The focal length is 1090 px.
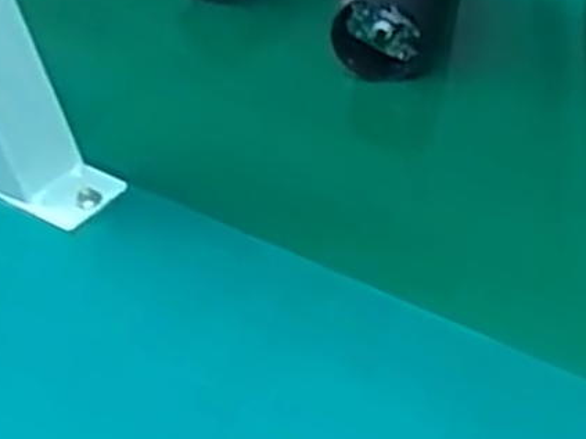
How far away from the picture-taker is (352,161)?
80.3 cm

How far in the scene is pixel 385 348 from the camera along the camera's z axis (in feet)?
1.58

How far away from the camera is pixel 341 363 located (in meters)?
0.48

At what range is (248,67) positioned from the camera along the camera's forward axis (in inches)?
29.85

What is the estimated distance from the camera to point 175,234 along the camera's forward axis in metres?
0.54

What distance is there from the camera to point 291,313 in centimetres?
49.6

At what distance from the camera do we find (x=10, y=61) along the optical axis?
544 millimetres

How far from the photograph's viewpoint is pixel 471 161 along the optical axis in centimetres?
85.5

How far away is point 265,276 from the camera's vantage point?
51.2 cm
